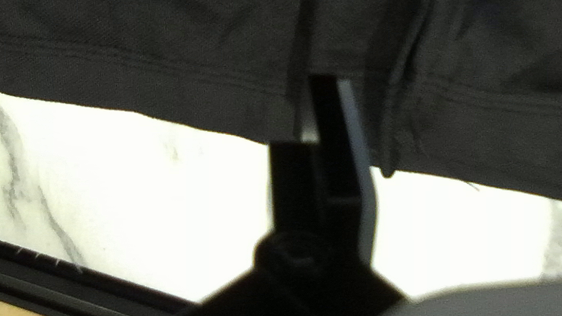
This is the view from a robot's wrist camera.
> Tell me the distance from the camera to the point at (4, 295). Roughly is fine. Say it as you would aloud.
thirteen inches
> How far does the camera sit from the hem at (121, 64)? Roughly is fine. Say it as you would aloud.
nine inches
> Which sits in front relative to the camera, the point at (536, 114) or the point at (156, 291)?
the point at (536, 114)
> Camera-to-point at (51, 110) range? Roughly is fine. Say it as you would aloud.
ten inches
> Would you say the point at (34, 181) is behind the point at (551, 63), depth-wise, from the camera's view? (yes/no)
yes
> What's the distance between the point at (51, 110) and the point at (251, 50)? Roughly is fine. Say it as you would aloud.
three inches
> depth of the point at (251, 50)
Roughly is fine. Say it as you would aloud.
nine inches
